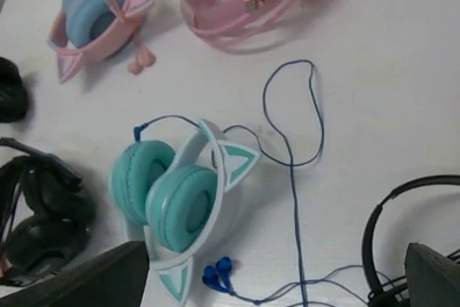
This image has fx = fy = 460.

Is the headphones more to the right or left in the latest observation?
left
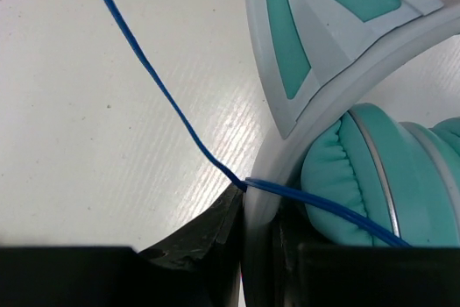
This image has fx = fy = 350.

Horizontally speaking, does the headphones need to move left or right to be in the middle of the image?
left
